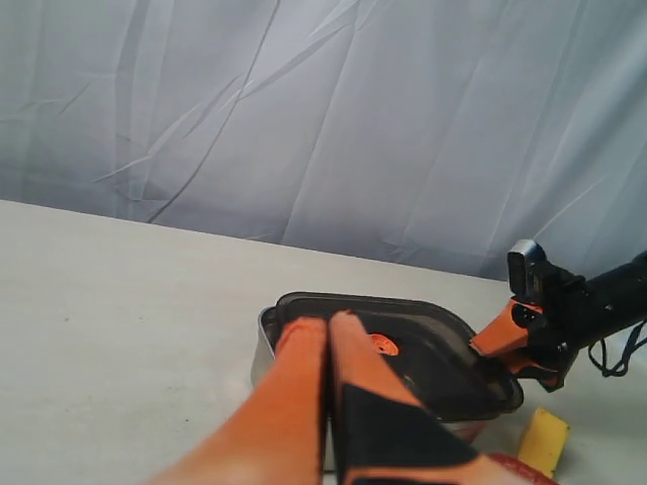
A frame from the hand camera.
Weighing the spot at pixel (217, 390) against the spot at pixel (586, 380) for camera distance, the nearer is the spot at pixel (217, 390).
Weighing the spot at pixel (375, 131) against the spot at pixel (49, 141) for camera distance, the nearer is the spot at pixel (49, 141).
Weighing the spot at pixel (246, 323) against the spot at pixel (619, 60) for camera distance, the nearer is the spot at pixel (246, 323).
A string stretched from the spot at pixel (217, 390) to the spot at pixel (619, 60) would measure 898 mm.
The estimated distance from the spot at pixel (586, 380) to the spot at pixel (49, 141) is 807 mm.
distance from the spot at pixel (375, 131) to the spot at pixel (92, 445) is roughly 612 mm
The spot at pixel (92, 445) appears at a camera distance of 339 mm.
